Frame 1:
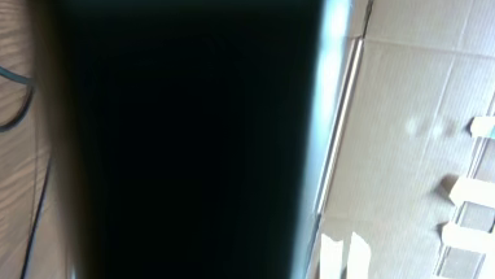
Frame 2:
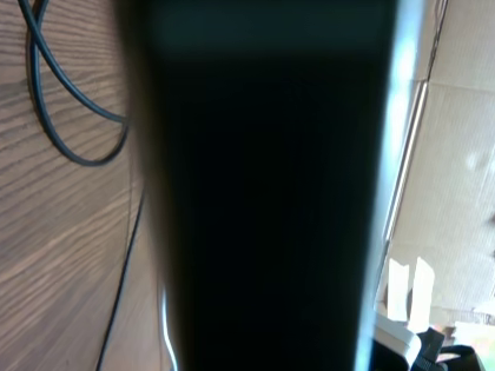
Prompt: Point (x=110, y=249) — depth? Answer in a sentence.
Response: I'd estimate 39.6 centimeters.

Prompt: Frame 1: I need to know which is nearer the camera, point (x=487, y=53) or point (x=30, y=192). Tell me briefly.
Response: Point (x=30, y=192), by the look of it.

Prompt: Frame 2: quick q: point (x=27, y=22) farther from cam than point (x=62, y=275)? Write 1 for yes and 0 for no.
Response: 0

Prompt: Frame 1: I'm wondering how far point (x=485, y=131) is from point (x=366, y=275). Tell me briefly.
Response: approx 43.6 centimeters

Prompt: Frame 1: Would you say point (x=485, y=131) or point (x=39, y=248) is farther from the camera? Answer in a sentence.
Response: Point (x=485, y=131) is deeper.

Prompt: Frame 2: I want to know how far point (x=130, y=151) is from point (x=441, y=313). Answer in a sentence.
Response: It's about 99.6 centimeters.

